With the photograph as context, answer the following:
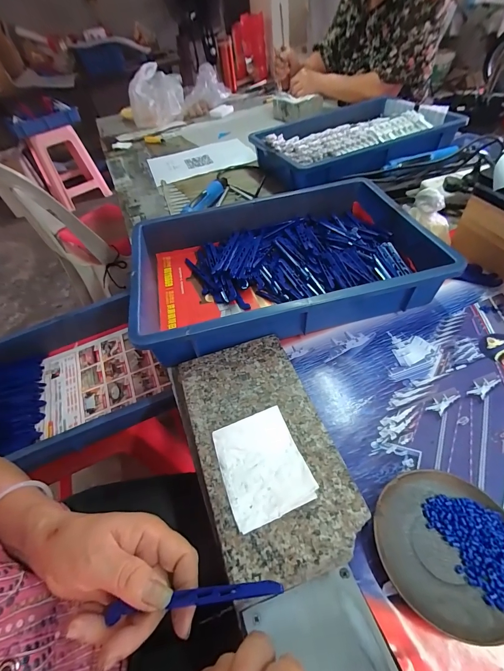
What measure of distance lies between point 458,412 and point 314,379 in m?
0.162

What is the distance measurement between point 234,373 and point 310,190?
0.391 meters

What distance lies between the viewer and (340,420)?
343 millimetres

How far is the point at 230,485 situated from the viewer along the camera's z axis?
286 mm

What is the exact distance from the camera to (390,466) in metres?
0.308

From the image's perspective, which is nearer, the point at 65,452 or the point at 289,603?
the point at 289,603

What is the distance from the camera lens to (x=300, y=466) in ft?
0.939

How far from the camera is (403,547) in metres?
0.258

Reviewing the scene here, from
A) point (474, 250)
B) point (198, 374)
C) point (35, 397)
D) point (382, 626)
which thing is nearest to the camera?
point (382, 626)

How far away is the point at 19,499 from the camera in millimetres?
280

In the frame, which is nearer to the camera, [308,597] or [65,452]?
[308,597]

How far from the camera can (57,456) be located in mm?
507

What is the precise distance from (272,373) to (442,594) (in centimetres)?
23.8

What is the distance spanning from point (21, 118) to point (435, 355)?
9.194 ft

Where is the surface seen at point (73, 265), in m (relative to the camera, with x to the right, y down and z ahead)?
(-0.620, -0.244, 1.052)

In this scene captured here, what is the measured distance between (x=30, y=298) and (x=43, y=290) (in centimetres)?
8.5

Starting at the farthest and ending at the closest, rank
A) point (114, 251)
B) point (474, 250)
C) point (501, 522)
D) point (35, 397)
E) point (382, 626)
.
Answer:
point (114, 251), point (35, 397), point (474, 250), point (501, 522), point (382, 626)

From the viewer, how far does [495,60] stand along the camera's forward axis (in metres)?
1.268

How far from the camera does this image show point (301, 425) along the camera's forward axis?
0.319 m

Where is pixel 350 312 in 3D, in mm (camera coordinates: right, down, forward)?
(133, -32, 408)

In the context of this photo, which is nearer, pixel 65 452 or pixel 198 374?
pixel 198 374

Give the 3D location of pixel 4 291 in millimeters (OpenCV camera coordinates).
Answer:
(-1359, -240, 1664)

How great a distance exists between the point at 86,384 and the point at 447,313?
0.656m
